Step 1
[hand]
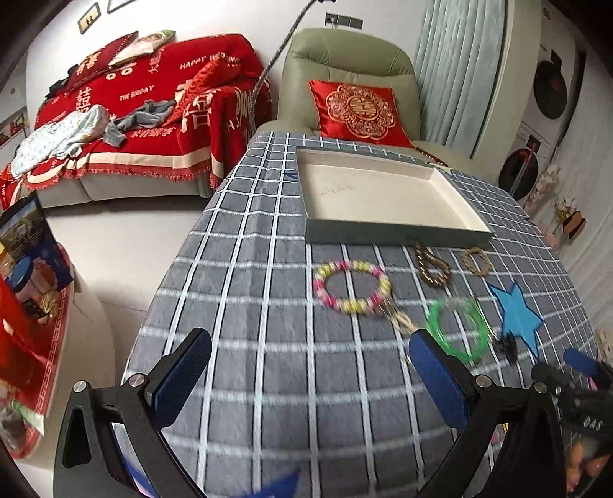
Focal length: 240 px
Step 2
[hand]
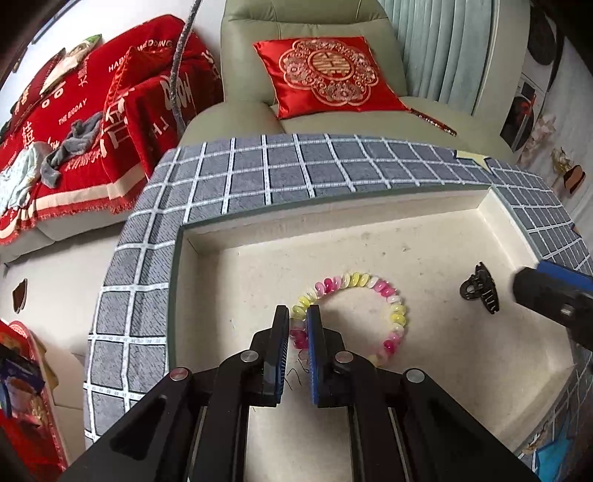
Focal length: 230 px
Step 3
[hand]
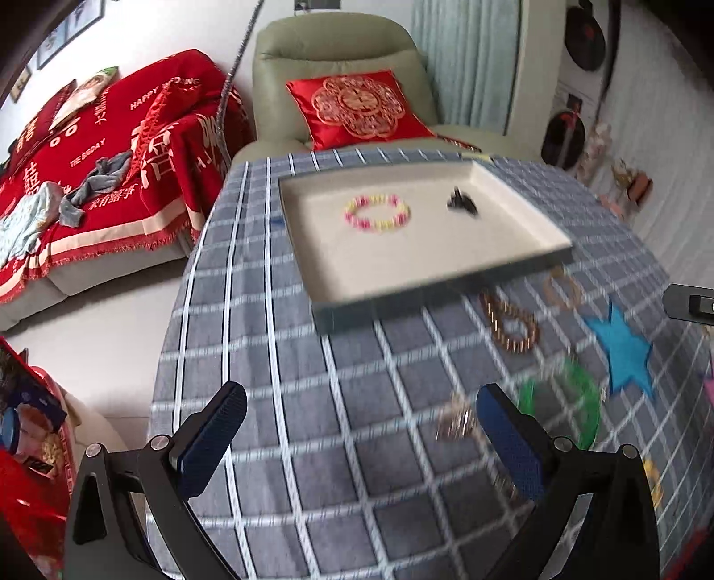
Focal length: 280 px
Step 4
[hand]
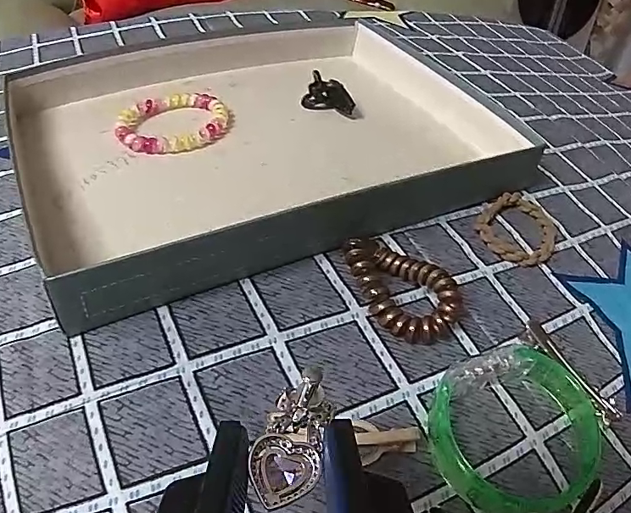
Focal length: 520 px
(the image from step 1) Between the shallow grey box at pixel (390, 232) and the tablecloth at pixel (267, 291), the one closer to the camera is the tablecloth.
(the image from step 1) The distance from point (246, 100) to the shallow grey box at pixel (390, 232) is 110 centimeters.
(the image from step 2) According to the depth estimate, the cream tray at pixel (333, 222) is 17 centimeters from the camera.
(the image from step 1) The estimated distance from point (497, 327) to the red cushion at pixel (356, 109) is 95 centimeters.
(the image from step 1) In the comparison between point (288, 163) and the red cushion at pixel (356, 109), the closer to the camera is point (288, 163).
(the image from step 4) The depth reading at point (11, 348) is 19 centimeters.
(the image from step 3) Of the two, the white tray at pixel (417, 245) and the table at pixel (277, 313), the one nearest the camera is the table.
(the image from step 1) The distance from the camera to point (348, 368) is 17 centimeters.
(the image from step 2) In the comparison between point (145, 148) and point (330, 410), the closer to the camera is point (330, 410).
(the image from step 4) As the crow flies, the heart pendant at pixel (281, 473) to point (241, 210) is 16 centimeters.
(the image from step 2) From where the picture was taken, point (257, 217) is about 15 centimeters away.
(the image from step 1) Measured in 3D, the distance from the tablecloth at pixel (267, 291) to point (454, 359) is 17 centimeters.
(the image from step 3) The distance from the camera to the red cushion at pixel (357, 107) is 73 centimeters.
